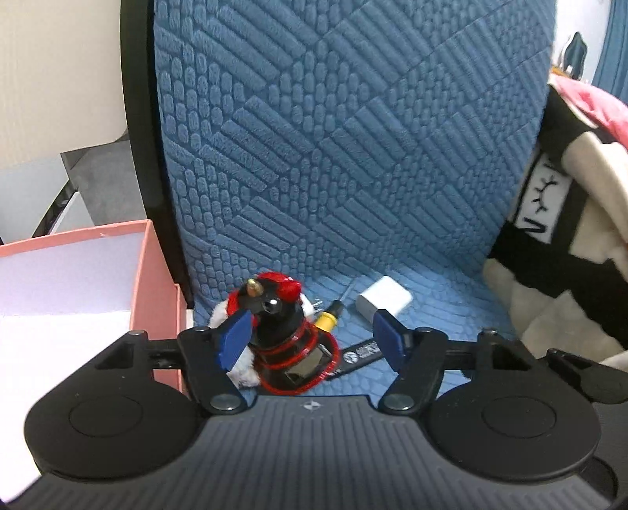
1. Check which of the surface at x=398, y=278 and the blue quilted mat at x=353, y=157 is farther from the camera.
the surface at x=398, y=278
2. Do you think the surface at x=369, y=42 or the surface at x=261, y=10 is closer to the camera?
the surface at x=261, y=10
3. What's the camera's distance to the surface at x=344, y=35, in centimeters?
~15.9 cm
